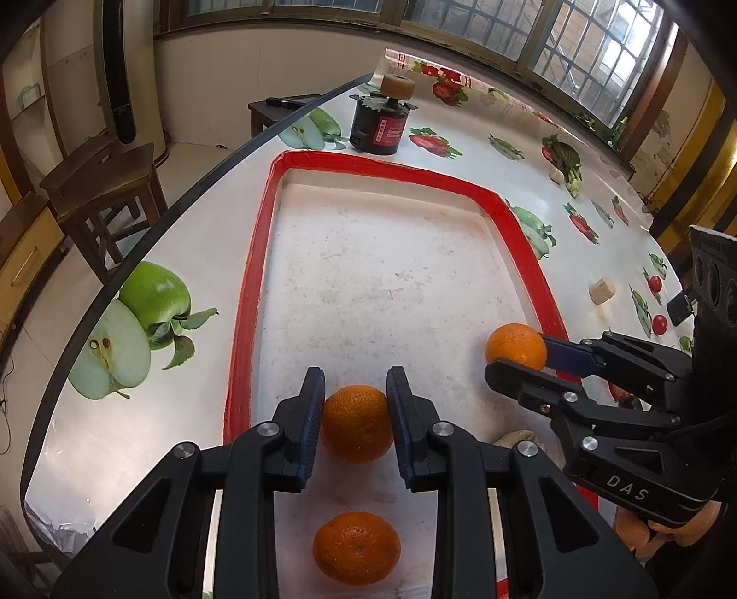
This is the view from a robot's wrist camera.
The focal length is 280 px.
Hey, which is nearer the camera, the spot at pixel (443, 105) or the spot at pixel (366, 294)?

the spot at pixel (366, 294)

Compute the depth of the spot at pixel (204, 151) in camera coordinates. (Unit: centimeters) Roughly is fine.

around 148 centimeters

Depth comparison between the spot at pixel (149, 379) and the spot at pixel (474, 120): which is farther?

the spot at pixel (474, 120)

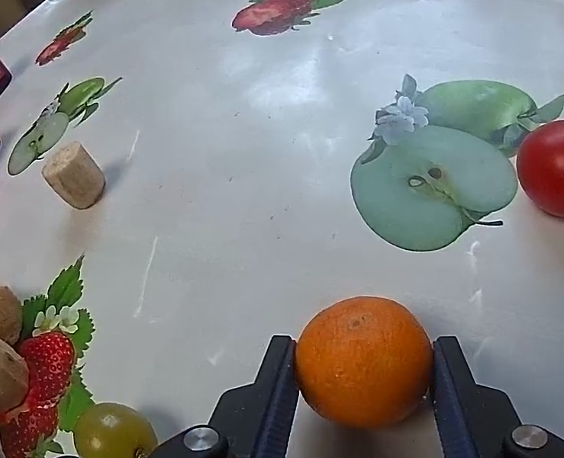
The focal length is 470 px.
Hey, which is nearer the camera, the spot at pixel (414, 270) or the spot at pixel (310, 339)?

the spot at pixel (310, 339)

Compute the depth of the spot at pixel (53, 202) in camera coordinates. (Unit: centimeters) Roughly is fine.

around 24 centimeters

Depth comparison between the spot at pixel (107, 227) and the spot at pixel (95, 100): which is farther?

the spot at pixel (95, 100)

